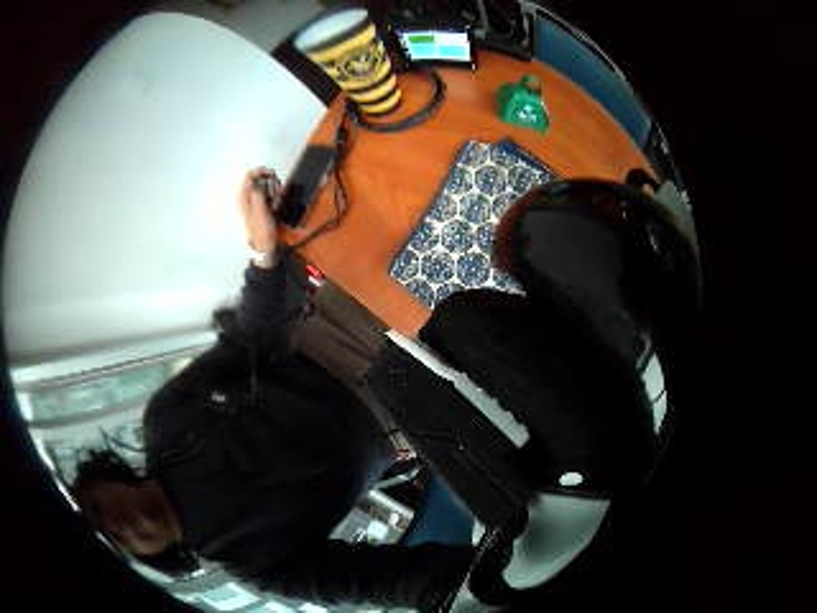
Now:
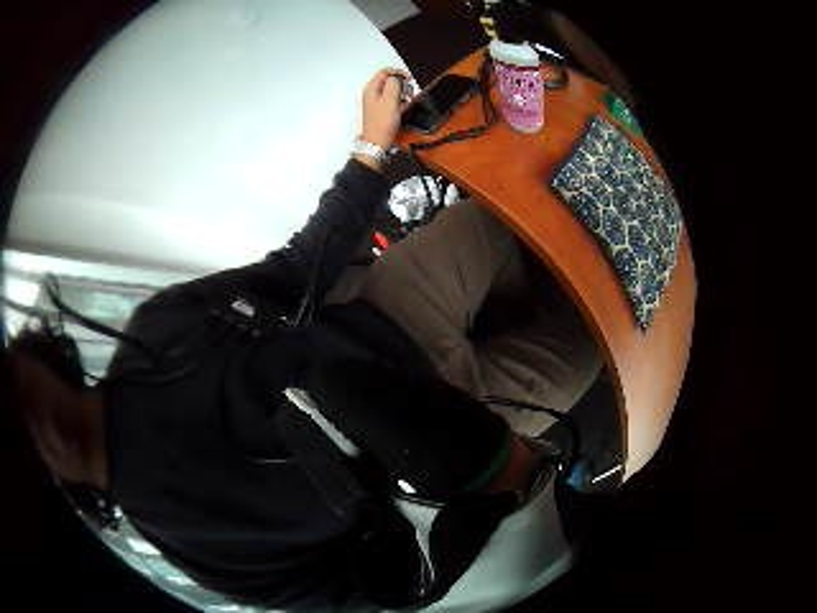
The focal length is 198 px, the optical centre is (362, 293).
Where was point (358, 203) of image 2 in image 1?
[269, 297]
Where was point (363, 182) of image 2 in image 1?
[266, 282]
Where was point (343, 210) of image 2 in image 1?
[261, 303]
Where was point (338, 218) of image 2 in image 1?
[260, 309]
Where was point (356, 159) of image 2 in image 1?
[254, 265]
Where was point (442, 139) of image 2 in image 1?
[310, 234]
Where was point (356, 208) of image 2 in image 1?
[269, 300]
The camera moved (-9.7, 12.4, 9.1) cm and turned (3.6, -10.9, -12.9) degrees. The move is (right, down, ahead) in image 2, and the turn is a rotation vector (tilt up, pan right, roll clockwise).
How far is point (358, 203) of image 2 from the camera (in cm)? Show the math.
Match in image 1: (269, 297)
Lens distortion: small
Without the rotation = (269, 297) rotated by (-3.6, 10.9, 12.9) degrees = (311, 293)
Shift in y = 293 − 203 = 90 px
Pixels from centre = 293 − 293 = 0 px
Depth = (focal length × move down − pixels from centre × move ahead) ÷ shift = (198 × 12.4 − 0 × 9.1) ÷ 90 = (2455.2 − 0) ÷ 90 = 2455.2 ÷ 90 = 27.3 cm
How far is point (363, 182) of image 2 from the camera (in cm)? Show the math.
Match in image 1: (266, 282)
Lens distortion: too large to triangulate
Depth by eye ≈ 26.1 cm
